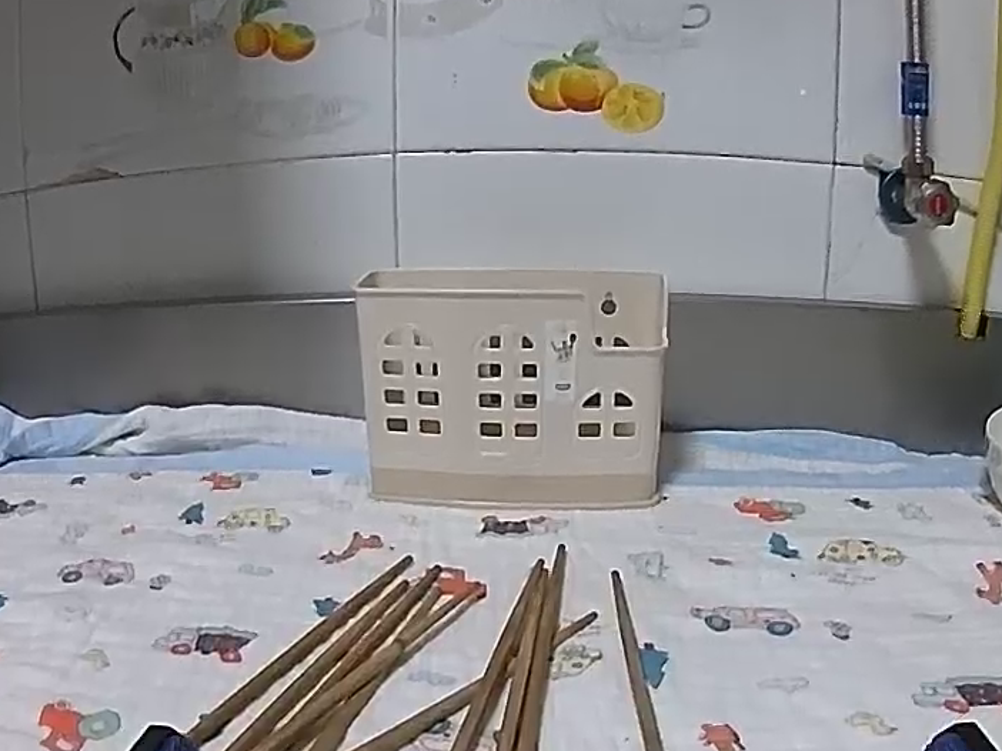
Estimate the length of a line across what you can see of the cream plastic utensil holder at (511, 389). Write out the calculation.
Real size ~ 18.8 cm
Opposite edges: (364, 386), (661, 390)
Size in the image = sqrt((661 - 364)**2 + (390 - 386)**2) = 297 px
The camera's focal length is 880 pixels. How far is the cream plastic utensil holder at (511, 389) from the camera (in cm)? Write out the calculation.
Distance = focal length * real size / size in the image = 880 * 18.8 / 297 = 55.7 cm
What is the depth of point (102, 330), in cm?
64.5
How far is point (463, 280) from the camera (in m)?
0.580
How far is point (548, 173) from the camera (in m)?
0.625
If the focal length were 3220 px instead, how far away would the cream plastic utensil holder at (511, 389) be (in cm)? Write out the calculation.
Distance = focal length * real size / size in the image = 3220 * 18.8 / 297 = 203.8 cm
